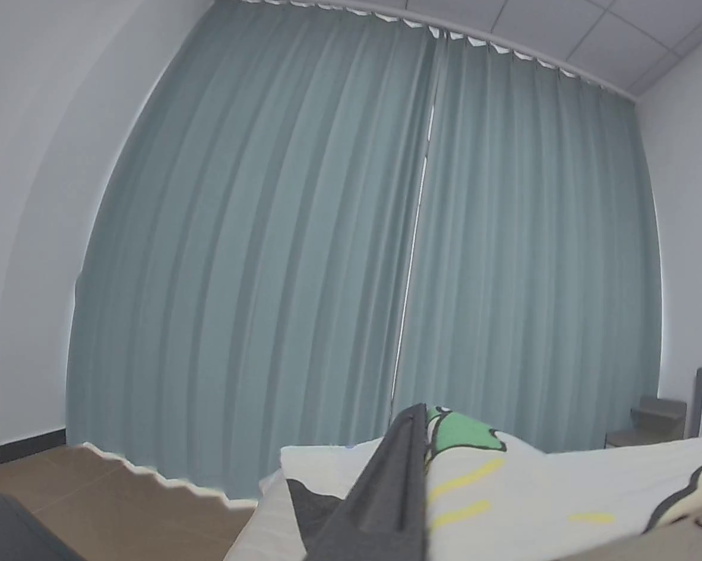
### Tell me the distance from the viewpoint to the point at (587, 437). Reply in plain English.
The distance from the camera to the point at (587, 437) is 4.1 feet.

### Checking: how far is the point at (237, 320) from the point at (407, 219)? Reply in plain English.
The estimated distance from the point at (407, 219) to the point at (237, 320) is 3.0 feet.

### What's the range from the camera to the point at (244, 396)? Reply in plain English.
The point at (244, 396) is at a depth of 4.5 feet.

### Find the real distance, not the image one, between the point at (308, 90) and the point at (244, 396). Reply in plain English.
Measured in 3D, the distance from the point at (308, 90) to the point at (244, 396) is 5.2 feet.

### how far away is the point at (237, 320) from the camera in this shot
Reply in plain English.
Measured from the camera, the point at (237, 320) is 4.6 feet away.

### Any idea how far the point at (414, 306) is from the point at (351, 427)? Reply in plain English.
Measured in 3D, the distance from the point at (414, 306) to the point at (351, 427) is 2.0 feet.

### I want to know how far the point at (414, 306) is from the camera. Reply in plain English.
The camera is separated from the point at (414, 306) by 4.5 feet.

